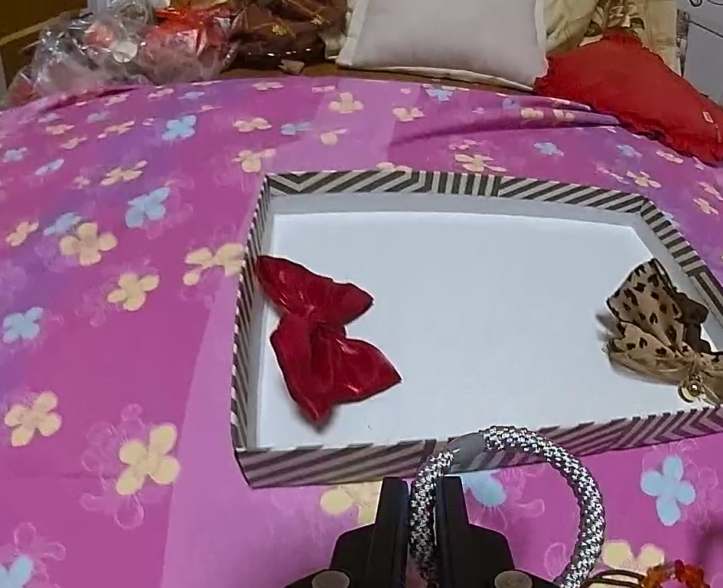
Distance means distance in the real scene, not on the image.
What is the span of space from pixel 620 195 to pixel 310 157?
276 mm

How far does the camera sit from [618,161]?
517 millimetres

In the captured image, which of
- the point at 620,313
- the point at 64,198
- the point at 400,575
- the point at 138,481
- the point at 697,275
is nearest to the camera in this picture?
the point at 400,575

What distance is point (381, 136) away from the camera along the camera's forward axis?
0.460 metres

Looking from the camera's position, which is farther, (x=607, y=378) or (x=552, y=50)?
(x=552, y=50)

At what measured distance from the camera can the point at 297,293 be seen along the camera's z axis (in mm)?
263

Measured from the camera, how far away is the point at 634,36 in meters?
0.825

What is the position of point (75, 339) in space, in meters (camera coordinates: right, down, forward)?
(-0.187, 0.021, 0.265)

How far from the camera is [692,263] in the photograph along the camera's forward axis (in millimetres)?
307

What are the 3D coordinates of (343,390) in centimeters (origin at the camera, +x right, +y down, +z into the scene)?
(-0.9, 4.7, 22.9)

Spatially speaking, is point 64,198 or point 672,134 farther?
point 672,134

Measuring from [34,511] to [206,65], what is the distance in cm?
77.9

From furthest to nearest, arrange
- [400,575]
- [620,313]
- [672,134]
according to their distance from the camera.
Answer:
1. [672,134]
2. [620,313]
3. [400,575]

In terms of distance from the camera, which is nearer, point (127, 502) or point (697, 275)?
point (127, 502)

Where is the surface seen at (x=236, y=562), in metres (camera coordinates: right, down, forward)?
(-0.057, 0.111, 0.172)

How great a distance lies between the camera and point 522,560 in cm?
17.3

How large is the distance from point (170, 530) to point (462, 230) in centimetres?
28.3

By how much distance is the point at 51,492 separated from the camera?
0.618ft

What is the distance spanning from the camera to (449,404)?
23.5 centimetres

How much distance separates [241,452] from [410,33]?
0.852m

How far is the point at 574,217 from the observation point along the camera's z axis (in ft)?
1.235

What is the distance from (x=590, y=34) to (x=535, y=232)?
83.1 cm

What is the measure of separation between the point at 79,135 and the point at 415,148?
1.450 feet
